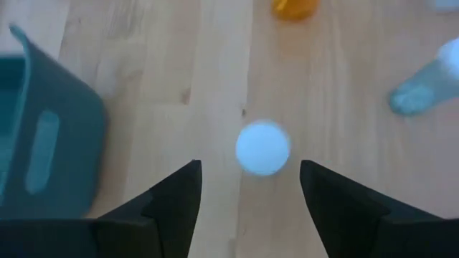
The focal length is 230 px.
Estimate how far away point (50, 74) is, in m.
0.139
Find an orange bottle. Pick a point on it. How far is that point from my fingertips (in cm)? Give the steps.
Where the fingertips would meet: pixel (253, 172), depth ≈ 11.0 cm
Orange bottle: pixel (292, 10), depth ≈ 17.8 cm
Ahead = object depth - fingertip depth = 17.8 - 11.0 = 6.8 cm
Right of the fingertips ≈ 3.7 cm
Down from the fingertips ≈ -11.2 cm
Distance = sqrt(ahead^2 + right^2 + down^2) = sqrt(6.8^2 + 3.7^2 + (-11.2)^2) = 13.6 cm
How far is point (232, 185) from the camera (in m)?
0.171
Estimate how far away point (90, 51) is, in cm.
21.7
